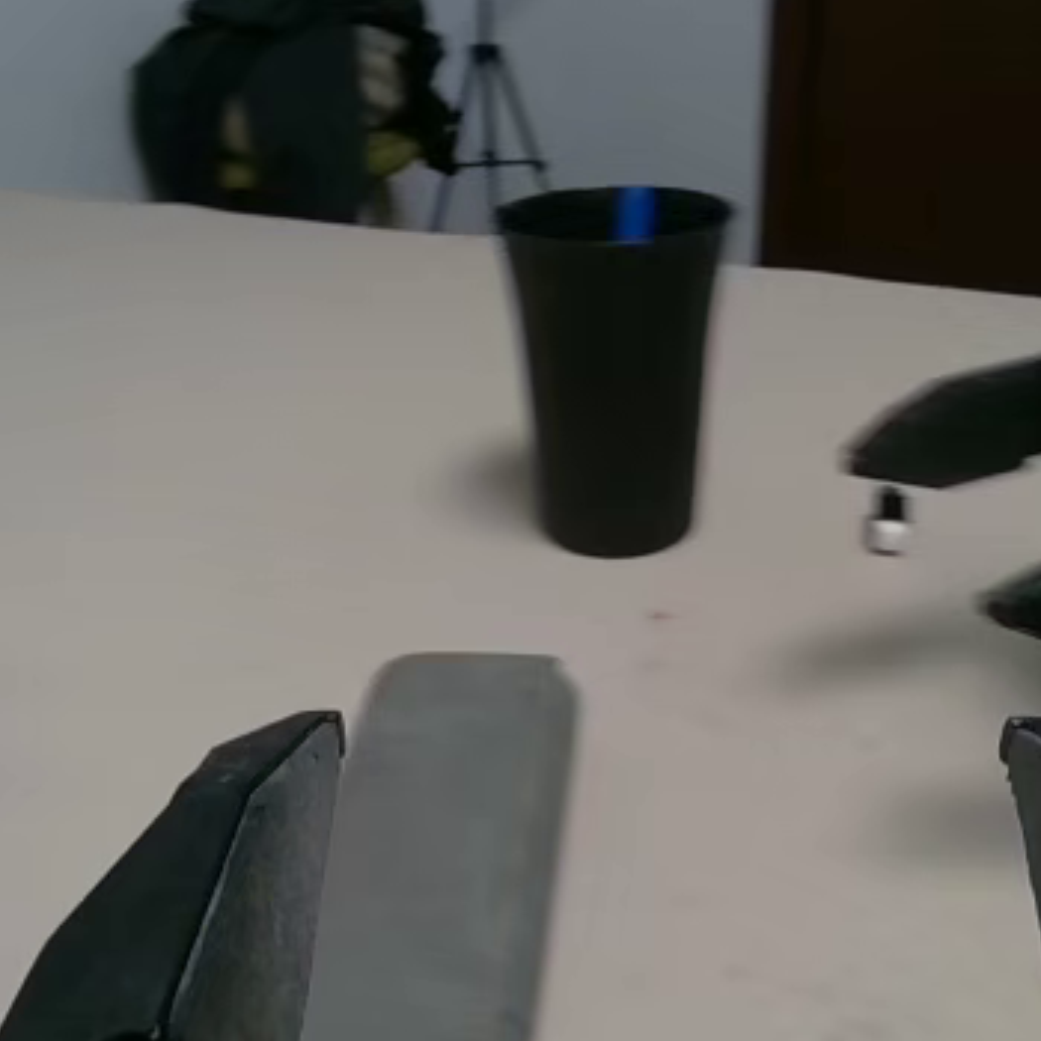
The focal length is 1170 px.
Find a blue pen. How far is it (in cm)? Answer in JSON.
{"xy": [635, 197], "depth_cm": 42.3}
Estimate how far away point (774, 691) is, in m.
0.354
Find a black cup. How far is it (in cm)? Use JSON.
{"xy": [614, 310], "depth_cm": 37.1}
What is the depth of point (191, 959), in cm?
8.0
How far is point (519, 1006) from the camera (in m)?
0.240
